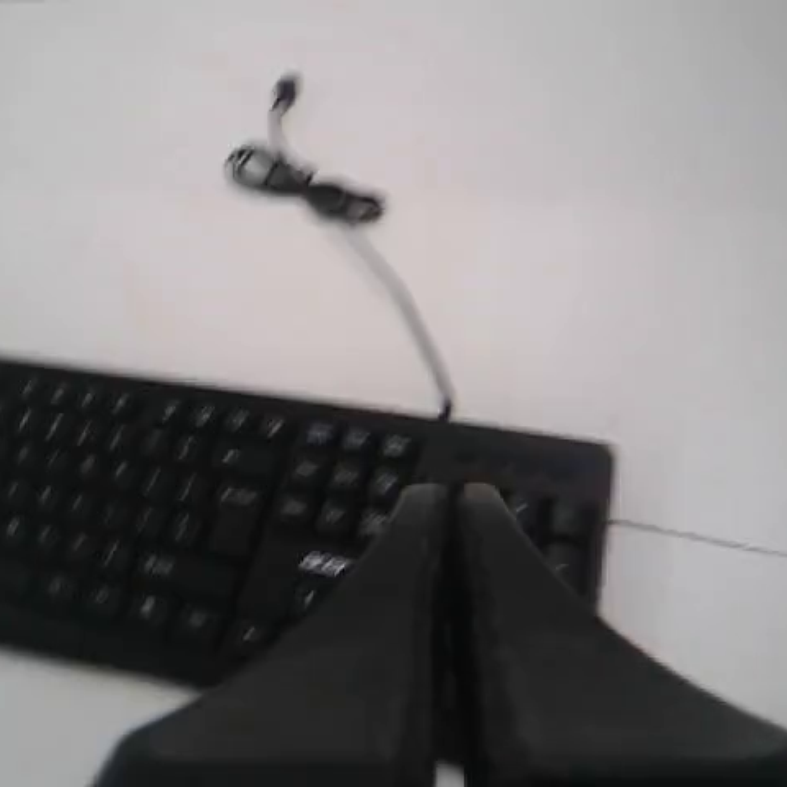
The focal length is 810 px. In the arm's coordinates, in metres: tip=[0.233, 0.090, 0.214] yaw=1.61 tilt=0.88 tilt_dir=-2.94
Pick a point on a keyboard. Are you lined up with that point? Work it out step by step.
Keyboard: at (140, 525)
Where the gripper would land if lowered straight down: (541, 729)
Gap right in the image ≈ -0.176 m
Gap up in the image ≈ 0.085 m
Image right, in the arm's axes = (cos(yaw), sin(yaw)) = (cos(1.61), sin(1.61)) = (-0.039, 0.999)
Image up, in the arm's axes = (-sin(yaw), cos(yaw)) = (-0.999, -0.039)
Move = gap right · image right + gap up · image up = -0.176 · (-0.039, 0.999) + 0.085 · (-0.999, -0.039) = (-0.078, -0.179) m
New position = tip + move = (0.233, 0.090) + (-0.078, -0.179) = (0.155, -0.089) m
Length of the move = √((-0.078)² + (-0.179)²) = 0.195 m
Lined up (within 0.02 m)? 0.195 ≥ 0.02, so no
